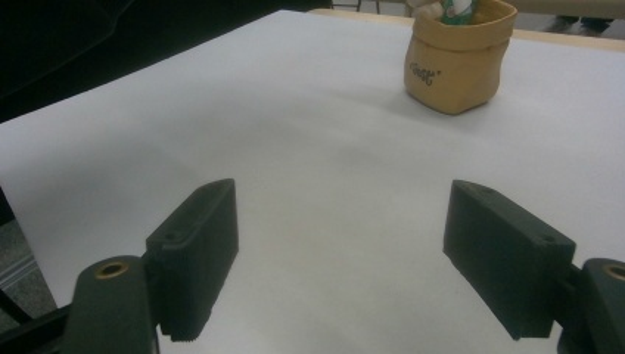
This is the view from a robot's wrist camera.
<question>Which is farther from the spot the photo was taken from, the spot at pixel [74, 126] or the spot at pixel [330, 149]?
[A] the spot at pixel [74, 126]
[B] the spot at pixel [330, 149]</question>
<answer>A</answer>
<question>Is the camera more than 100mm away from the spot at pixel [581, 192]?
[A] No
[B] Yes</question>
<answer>B</answer>
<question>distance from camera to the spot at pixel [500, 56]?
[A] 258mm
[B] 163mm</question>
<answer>A</answer>
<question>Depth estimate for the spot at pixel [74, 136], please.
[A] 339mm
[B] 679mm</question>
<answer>A</answer>
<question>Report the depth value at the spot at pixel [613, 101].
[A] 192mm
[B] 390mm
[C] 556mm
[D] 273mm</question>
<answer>D</answer>
